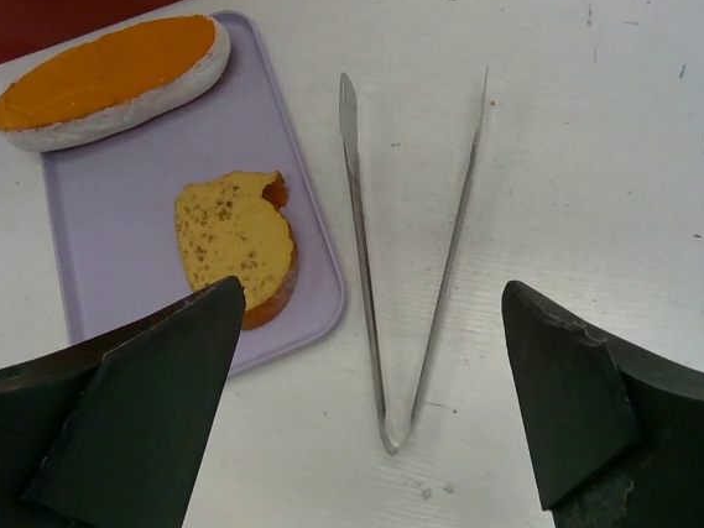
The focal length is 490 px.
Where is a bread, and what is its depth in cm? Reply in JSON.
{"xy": [107, 85], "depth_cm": 38.8}
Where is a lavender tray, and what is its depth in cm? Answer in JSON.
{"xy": [114, 187], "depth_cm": 41.5}
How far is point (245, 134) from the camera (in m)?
0.406
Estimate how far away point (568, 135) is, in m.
0.358
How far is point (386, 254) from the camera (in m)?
0.360
